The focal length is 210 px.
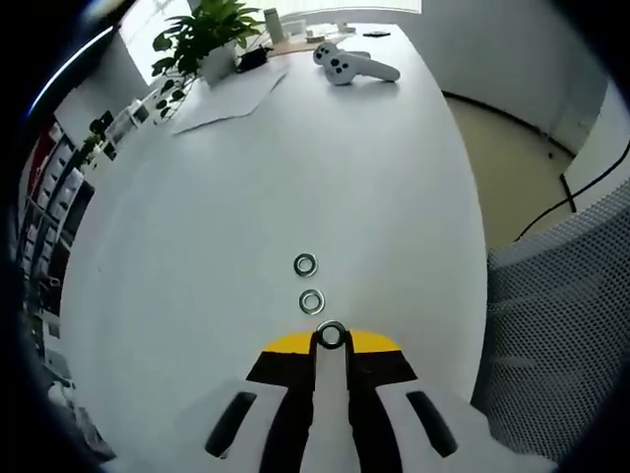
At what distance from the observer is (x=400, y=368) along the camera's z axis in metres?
0.066

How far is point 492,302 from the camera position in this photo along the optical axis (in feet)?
0.464

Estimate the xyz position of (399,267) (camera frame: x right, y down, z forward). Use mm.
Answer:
(57, 22, 156)

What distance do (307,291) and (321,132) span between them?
0.192 metres

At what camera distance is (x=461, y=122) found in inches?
51.54

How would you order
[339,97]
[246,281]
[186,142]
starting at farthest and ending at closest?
[186,142], [339,97], [246,281]

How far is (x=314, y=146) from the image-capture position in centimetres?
22.7

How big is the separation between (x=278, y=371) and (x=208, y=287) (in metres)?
0.141

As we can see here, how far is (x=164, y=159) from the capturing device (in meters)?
0.304

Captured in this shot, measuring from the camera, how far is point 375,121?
23.5 cm

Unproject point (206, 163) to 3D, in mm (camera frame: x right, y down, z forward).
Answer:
(-178, -113, 256)

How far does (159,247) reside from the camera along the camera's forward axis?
20.5 cm

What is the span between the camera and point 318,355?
0.450 ft

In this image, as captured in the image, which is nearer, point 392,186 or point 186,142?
point 392,186

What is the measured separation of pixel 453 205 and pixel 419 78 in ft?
1.060

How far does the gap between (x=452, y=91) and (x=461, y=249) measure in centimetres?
228.6

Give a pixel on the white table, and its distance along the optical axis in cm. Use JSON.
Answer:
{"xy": [246, 197], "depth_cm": 20.9}

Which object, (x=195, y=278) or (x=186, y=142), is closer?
(x=195, y=278)
